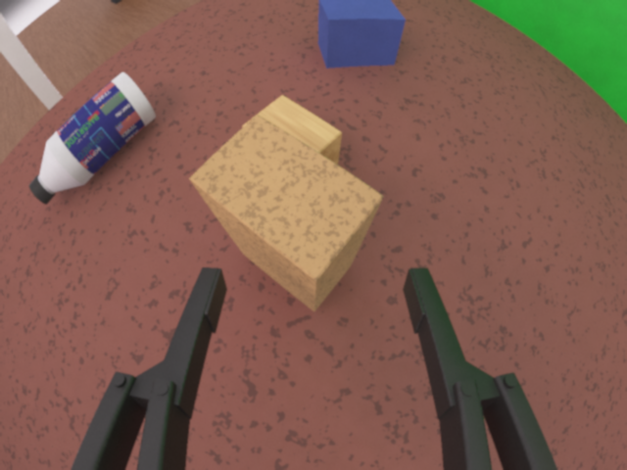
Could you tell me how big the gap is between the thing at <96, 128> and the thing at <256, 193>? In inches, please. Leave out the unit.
6.6
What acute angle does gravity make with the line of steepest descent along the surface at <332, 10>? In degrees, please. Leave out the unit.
90
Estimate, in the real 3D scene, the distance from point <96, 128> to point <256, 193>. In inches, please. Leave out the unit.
8.6
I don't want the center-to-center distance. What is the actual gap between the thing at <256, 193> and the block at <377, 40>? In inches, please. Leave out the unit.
7.3
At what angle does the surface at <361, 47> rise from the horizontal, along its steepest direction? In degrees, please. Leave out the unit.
90
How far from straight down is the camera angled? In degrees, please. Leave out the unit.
20
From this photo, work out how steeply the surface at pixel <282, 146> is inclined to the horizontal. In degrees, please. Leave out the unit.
0
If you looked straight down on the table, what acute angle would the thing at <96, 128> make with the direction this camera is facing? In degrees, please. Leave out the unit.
41
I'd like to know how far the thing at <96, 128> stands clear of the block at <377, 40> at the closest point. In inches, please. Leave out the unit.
7.5
